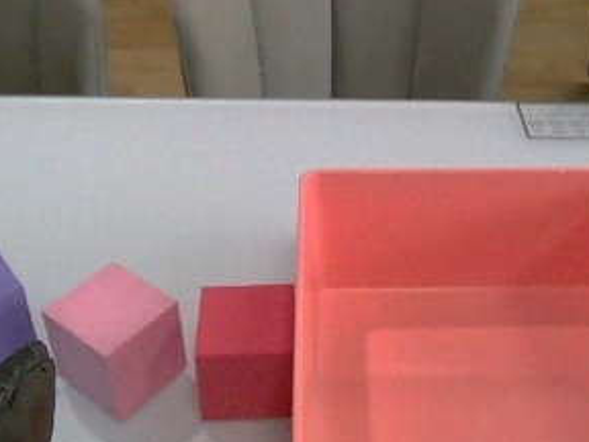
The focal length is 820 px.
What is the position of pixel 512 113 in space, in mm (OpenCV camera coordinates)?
(235, -116, 865)

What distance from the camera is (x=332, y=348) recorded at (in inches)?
22.56

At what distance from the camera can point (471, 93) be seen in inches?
43.74

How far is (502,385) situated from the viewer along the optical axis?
548 millimetres

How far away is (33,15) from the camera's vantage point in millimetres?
1155

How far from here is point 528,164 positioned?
788 mm

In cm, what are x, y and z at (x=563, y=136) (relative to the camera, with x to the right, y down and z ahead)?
(27.8, -8.8, 82.9)

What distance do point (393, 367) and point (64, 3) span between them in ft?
2.56

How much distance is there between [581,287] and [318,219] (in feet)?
0.70

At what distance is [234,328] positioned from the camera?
0.51m

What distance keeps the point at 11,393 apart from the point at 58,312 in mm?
451

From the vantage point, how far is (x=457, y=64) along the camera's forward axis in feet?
3.62

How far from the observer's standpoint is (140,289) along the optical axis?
539mm

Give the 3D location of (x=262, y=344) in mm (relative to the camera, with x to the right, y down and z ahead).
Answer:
(-19, 74, 499)

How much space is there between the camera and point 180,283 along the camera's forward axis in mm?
635
